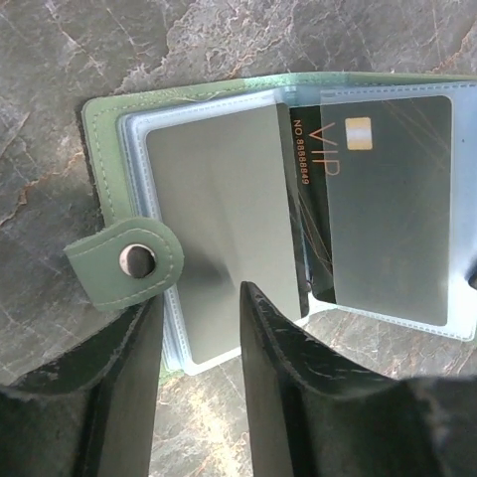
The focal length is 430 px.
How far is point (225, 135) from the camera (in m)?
0.147
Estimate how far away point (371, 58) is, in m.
0.180
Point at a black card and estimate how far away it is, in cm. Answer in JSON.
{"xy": [373, 144], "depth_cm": 14.1}
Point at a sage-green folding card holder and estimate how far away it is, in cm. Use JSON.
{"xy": [115, 290], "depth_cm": 12.2}
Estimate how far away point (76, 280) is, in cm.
14.1
